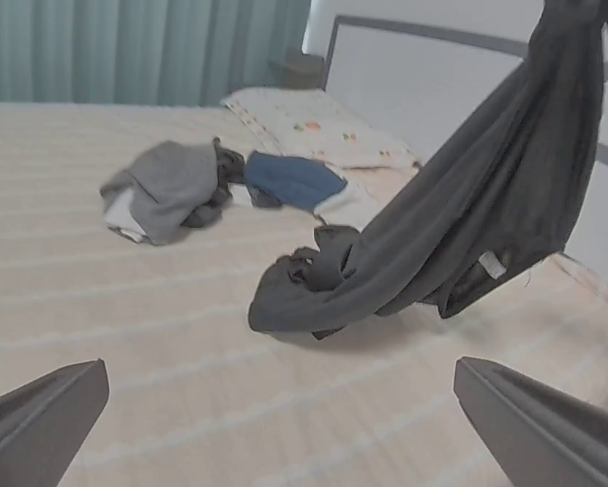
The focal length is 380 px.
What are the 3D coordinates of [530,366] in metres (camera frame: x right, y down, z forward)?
(0.325, 0.185, 0.501)

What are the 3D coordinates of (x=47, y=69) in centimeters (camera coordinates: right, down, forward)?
(-109.3, -70.7, 128.3)

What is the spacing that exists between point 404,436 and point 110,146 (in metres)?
0.899

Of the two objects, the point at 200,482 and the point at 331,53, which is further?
the point at 331,53

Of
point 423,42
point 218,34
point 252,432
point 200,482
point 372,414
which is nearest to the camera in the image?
point 200,482

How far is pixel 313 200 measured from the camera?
74.8 centimetres

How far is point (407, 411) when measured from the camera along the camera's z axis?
413mm

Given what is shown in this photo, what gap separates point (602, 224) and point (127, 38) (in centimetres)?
176.8

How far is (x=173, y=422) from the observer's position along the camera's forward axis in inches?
13.61

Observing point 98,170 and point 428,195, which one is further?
point 98,170

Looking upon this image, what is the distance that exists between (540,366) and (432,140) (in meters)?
0.764

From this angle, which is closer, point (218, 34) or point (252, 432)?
point (252, 432)

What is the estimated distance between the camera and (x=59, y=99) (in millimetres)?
1375

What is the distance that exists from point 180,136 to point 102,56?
76.9 cm

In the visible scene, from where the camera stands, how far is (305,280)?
17.76 inches

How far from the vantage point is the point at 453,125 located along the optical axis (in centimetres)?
101.6

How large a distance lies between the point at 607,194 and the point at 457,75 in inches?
20.62

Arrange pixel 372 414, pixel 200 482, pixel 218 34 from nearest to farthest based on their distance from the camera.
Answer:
pixel 200 482
pixel 372 414
pixel 218 34

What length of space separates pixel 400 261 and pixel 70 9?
5.399 feet

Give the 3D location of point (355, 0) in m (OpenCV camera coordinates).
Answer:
(0.229, -0.985, 1.351)

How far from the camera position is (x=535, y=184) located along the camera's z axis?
0.304 meters

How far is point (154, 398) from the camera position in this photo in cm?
36.1

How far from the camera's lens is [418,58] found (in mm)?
1090
